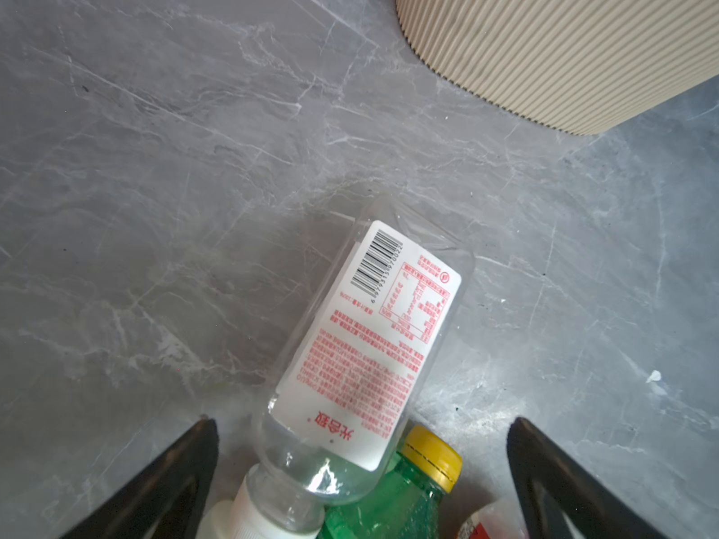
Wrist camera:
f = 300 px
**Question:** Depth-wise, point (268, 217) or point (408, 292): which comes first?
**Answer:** Point (408, 292).

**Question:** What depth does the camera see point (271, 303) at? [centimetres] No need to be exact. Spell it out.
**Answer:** Seventeen centimetres.

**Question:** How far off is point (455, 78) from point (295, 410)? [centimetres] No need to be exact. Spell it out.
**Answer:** Twenty-one centimetres.

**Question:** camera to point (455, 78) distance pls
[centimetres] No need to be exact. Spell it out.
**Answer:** Twenty centimetres.

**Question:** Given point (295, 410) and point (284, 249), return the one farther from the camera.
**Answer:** Point (284, 249).

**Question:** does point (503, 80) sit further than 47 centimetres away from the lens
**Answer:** No.

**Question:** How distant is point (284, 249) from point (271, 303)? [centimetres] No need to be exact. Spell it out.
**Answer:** Three centimetres.

